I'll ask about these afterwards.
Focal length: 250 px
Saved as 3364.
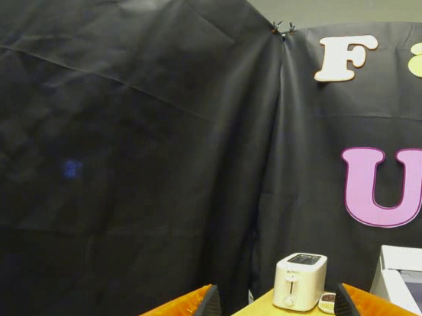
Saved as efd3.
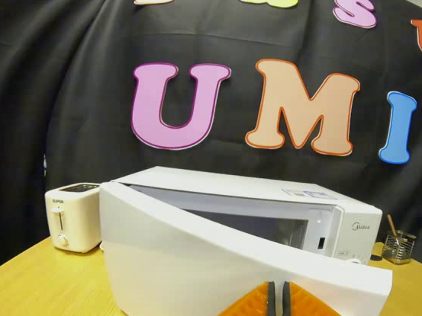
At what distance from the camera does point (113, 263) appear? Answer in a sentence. Its depth is about 0.258 m.
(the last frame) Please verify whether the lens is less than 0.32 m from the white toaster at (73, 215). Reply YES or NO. NO.
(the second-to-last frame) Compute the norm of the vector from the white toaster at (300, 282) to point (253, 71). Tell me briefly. Somewhere around 0.823 m.
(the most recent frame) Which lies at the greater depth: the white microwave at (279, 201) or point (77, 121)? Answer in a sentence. Point (77, 121) lies farther out.
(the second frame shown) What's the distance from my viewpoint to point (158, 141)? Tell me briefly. 0.710 m from the camera.
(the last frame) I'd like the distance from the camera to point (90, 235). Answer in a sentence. It's roughly 0.527 m from the lens.
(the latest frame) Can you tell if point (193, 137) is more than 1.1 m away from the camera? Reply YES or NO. NO.
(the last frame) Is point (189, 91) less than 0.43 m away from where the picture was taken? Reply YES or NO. NO.
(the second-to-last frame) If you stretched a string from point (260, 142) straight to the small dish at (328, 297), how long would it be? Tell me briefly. 0.628 m or so.
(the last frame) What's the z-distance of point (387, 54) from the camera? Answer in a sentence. The depth is 0.642 m.
